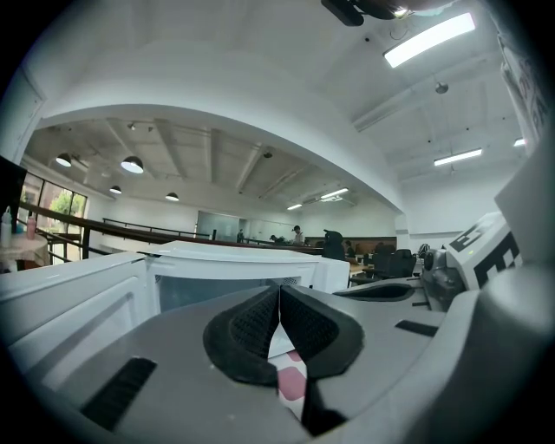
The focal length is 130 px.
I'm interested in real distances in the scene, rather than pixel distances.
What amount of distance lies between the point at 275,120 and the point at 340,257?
5.441 ft

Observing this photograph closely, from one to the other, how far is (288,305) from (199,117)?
160.2 cm

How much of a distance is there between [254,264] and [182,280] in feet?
1.01

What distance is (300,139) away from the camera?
4.654ft

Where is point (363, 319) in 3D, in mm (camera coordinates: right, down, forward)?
(42, 49, 49)

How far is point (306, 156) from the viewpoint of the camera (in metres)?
1.58

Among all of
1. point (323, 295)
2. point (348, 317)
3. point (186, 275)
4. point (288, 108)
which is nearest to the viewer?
point (348, 317)

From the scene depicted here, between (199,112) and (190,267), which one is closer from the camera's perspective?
(190,267)

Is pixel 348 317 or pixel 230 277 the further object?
pixel 230 277

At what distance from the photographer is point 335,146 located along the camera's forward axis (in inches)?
68.63

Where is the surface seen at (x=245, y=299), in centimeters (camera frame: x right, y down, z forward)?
(-2.1, 5.2, 7.7)

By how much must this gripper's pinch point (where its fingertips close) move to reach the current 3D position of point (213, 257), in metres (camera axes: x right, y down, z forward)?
(-0.112, 0.007, 0.087)

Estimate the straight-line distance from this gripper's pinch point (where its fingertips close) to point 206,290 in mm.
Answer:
410

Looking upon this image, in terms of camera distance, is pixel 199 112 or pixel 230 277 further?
pixel 199 112

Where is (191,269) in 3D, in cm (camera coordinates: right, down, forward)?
(-13.5, 7.6, 17.6)

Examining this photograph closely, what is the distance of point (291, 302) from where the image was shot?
89mm

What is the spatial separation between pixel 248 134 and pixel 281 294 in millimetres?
1561

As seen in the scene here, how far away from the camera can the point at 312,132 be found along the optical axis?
1.53m

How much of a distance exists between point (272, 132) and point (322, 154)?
722mm

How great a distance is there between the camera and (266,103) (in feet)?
4.01

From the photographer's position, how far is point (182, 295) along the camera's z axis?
0.34 m

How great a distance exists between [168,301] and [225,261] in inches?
10.66

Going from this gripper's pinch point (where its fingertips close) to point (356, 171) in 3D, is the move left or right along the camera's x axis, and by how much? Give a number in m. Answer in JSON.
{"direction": "right", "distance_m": 1.362}

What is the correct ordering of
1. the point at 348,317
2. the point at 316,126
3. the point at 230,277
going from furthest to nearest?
the point at 316,126
the point at 230,277
the point at 348,317

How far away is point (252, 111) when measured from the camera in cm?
115.0

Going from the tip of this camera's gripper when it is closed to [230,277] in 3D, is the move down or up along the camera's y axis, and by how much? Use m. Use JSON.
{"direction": "down", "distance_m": 0.044}

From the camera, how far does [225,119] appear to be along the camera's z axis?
104.3 cm
